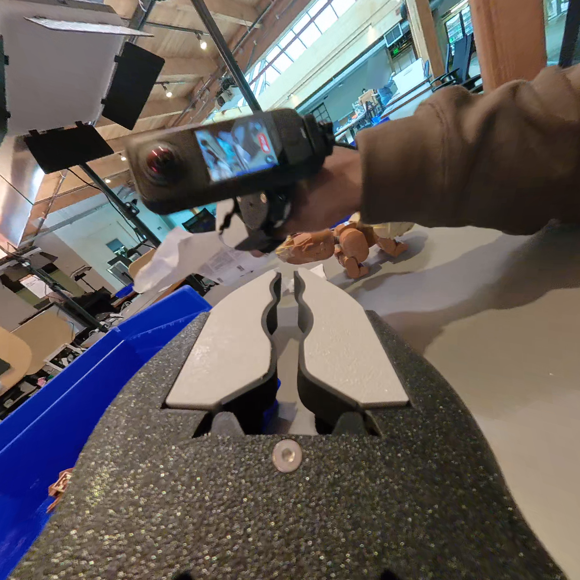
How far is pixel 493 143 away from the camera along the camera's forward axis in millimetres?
162

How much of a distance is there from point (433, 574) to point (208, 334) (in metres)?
0.075

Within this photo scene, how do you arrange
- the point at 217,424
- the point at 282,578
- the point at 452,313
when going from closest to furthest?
the point at 282,578 → the point at 217,424 → the point at 452,313

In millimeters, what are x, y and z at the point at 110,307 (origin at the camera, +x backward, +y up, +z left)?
(-3214, -233, 2368)

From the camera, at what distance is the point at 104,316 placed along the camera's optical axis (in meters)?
1.767

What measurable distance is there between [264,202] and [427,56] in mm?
6683

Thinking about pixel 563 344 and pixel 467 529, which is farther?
pixel 563 344

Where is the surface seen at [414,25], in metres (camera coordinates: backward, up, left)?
(-4.625, 5.021, -2.369)

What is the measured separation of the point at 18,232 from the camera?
411.8 cm

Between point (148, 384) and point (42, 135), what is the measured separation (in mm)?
783

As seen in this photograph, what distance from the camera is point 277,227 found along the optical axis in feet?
0.711

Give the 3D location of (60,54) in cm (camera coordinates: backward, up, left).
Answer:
(-42.1, 40.7, 39.6)

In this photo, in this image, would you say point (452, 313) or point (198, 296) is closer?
point (198, 296)

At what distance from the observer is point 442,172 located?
0.172 meters

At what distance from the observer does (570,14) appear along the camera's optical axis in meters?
0.887

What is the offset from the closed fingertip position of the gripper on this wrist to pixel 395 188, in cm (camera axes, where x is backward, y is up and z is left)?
(-4.0, 6.8, -8.1)

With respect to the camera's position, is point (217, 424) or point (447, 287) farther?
point (447, 287)

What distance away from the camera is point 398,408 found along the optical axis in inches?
2.47

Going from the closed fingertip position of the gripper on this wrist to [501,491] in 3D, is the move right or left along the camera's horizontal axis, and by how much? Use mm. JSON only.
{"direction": "right", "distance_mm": 42}

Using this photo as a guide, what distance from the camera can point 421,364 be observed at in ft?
0.242

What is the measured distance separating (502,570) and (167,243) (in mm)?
307

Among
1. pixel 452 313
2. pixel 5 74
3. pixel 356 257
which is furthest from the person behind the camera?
pixel 5 74

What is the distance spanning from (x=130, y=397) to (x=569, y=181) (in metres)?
0.274

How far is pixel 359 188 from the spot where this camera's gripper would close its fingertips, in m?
0.104

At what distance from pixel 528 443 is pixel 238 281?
60.6cm

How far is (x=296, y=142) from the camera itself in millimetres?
157

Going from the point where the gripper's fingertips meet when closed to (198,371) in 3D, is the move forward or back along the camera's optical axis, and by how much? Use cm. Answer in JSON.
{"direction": "back", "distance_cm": 7.2}
